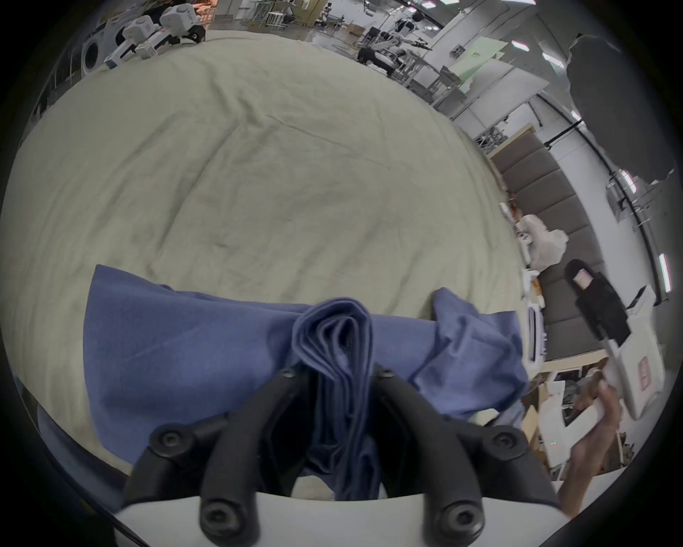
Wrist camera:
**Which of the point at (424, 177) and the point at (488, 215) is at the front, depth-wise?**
point at (424, 177)

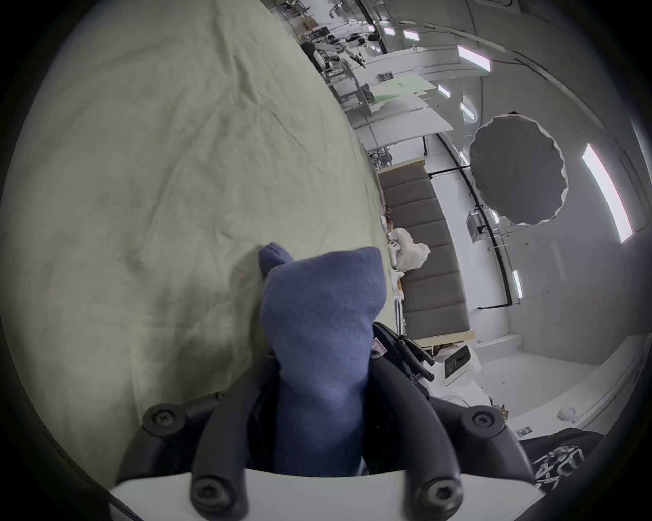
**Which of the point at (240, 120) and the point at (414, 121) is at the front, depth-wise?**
point at (240, 120)

